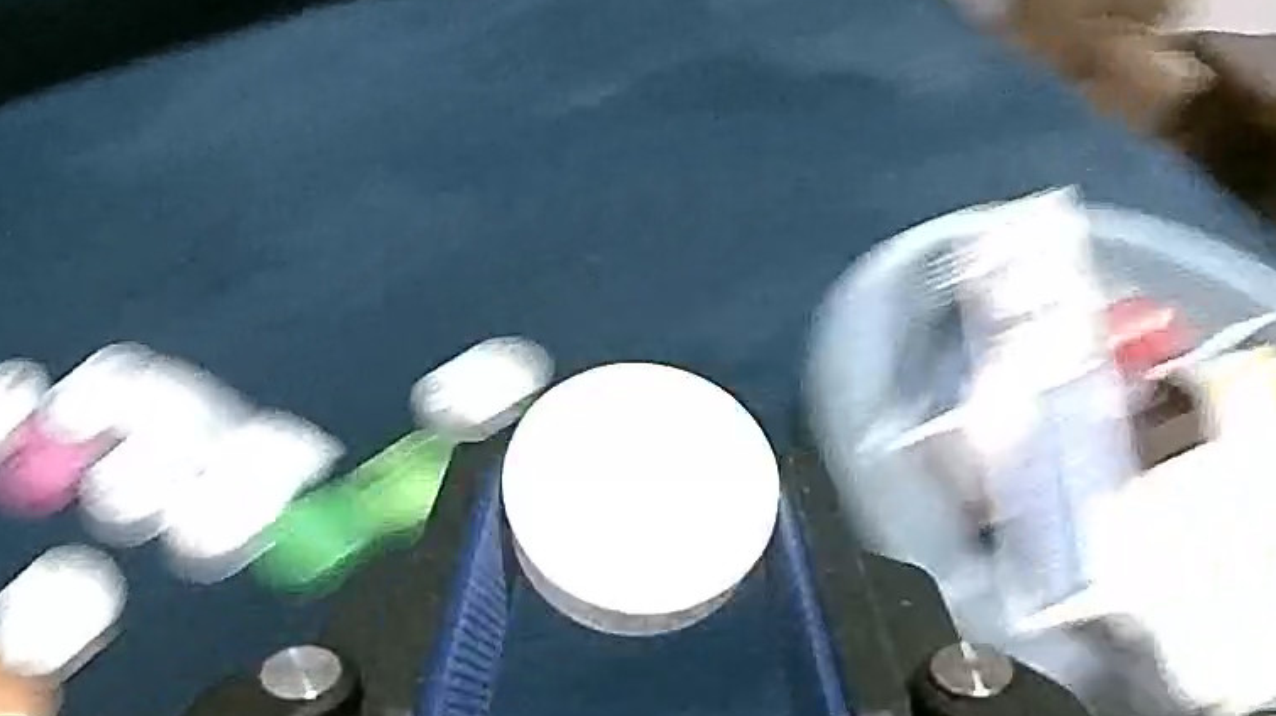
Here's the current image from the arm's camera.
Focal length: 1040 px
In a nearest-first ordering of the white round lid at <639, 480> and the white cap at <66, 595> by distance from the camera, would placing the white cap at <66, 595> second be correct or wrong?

Correct.

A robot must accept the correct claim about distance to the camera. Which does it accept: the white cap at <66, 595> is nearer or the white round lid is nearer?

The white round lid is nearer.

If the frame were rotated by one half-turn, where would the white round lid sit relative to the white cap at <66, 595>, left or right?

Left.

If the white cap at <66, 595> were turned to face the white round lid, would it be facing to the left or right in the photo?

Right.

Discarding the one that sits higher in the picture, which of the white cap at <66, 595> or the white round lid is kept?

The white cap.

